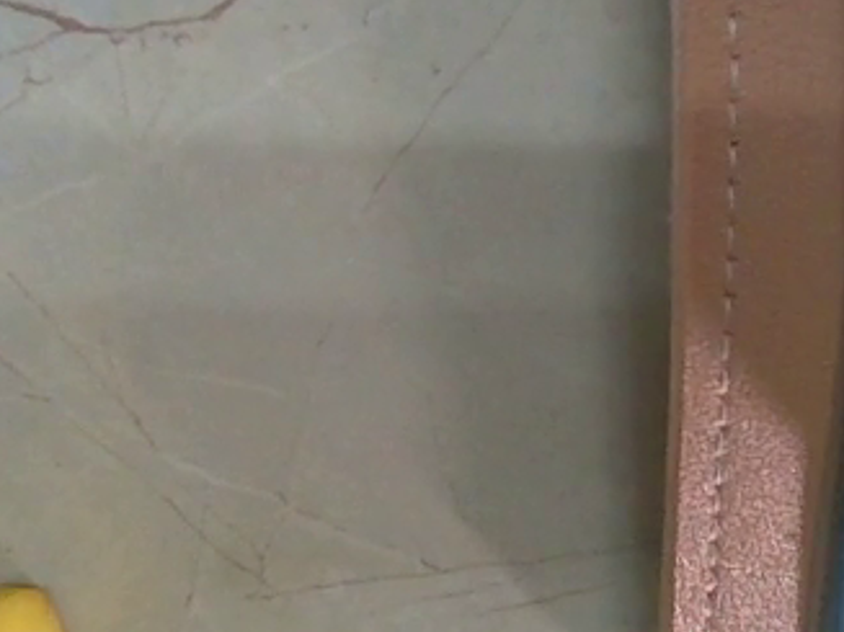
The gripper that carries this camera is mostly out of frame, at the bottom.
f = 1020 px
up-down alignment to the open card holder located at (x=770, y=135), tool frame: 0.046 meters up
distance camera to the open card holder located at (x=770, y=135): 0.075 meters
